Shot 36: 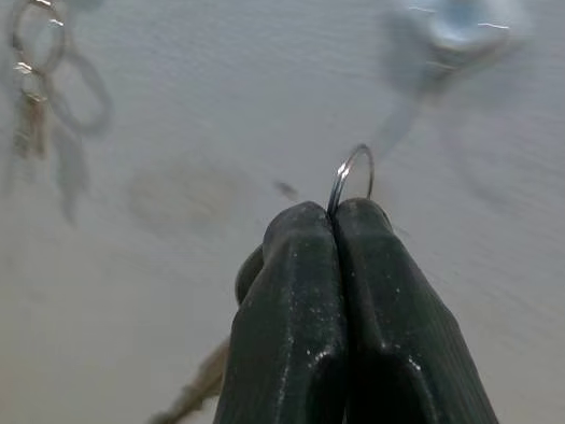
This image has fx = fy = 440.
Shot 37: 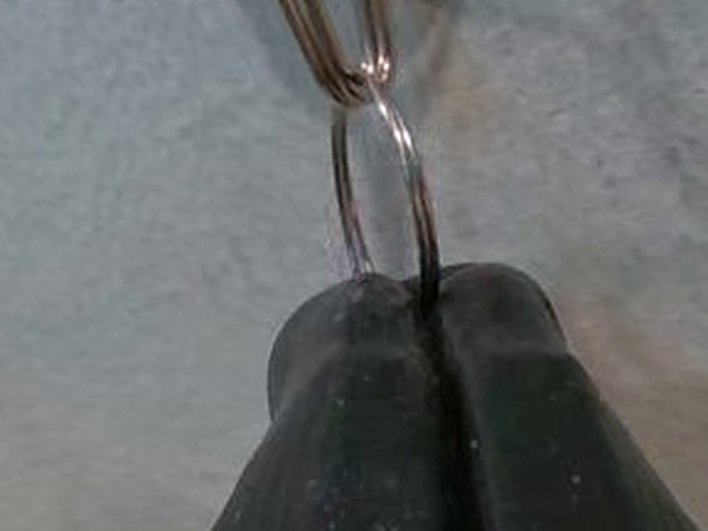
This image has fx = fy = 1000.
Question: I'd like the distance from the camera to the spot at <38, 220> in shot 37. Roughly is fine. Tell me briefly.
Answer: Depth: 167mm.

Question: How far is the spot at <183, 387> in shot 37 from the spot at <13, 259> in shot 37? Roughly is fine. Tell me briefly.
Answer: 40mm or so.

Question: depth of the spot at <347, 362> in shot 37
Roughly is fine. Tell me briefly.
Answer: It's roughly 76mm from the lens.

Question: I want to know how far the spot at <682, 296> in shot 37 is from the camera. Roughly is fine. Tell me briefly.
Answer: Depth: 112mm.

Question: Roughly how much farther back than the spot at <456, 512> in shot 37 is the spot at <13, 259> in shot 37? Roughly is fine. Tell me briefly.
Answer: Just about 110mm.

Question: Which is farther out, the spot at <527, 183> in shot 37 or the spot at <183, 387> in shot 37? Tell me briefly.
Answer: The spot at <183, 387> in shot 37 is further away.

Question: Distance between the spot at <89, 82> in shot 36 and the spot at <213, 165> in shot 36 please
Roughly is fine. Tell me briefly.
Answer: About 86mm apart.

